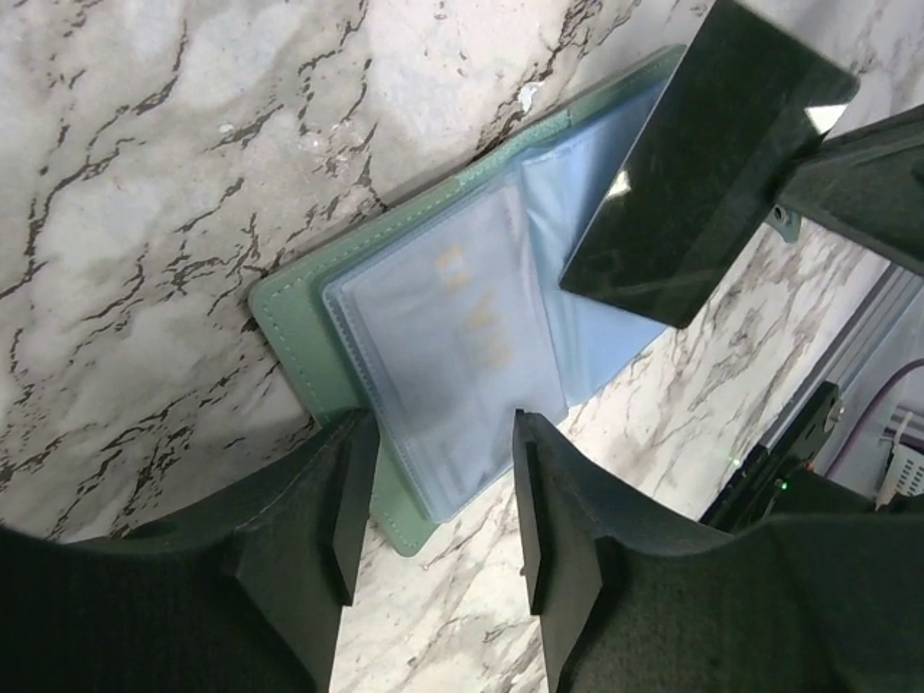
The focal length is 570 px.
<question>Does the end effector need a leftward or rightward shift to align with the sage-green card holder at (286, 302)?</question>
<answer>left</answer>
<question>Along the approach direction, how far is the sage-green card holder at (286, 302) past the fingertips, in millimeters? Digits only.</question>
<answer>7</answer>
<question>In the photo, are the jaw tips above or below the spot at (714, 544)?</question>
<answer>above</answer>
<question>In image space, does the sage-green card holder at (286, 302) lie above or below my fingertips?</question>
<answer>above</answer>
